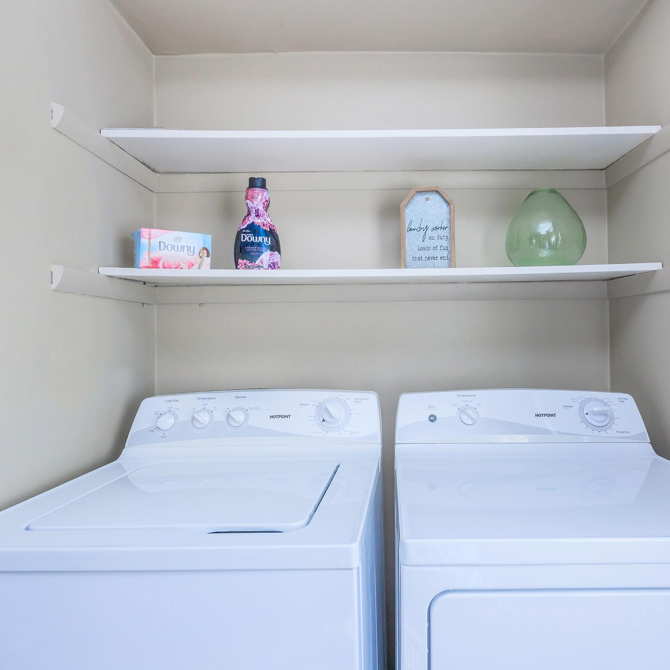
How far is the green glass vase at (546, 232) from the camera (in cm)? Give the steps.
Edges: (506, 233), (586, 233)
True span ≈ 21.6 cm
Span in the image = 586 − 506 = 80 px
Focal length ≈ 530 px
Distance from the camera = focal length × true span / span in the image = 530 × 21.6 / 80 = 143.1 cm
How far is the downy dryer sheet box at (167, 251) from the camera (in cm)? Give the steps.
Edges: (134, 247), (210, 249)
True span ≈ 19.0 cm
Span in the image = √((210 − 134)² + (249 − 247)²) = 76 px
Distance from the camera = focal length × true span / span in the image = 530 × 19.0 / 76 = 132.5 cm
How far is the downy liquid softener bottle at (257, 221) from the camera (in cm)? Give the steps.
Edges: (255, 177), (257, 269)
True span ≈ 24.0 cm
Span in the image = √((257 − 255)² + (269 − 177)²) = 92 px
Distance from the camera = focal length × true span / span in the image = 530 × 24.0 / 92 = 138.3 cm
